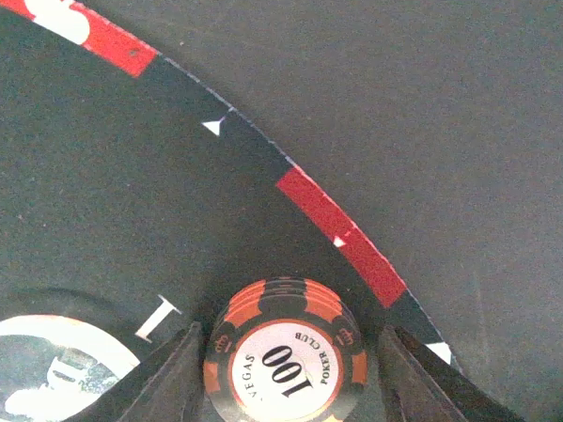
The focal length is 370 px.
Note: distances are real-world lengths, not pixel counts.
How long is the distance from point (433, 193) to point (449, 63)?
0.032m

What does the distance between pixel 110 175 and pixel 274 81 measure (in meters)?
0.046

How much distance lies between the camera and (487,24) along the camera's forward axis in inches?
3.49

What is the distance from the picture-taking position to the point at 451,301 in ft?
0.325

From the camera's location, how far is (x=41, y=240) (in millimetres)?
90

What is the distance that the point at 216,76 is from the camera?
0.088 metres

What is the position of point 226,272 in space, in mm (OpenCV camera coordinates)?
(-14, 16, 93)

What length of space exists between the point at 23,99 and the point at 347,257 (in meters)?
0.087

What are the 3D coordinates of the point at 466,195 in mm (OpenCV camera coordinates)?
(48, -4, 95)

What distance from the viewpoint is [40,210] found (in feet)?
0.293

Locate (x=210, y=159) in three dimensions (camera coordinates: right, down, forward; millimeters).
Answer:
(-17, -12, 89)

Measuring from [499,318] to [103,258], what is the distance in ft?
0.351

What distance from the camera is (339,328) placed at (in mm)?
86

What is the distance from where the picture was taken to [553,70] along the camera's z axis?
0.298ft

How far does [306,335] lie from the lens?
86 mm

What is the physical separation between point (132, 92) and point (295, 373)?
0.077 m

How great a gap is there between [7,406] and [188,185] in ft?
0.242

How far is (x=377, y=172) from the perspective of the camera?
9.3 centimetres
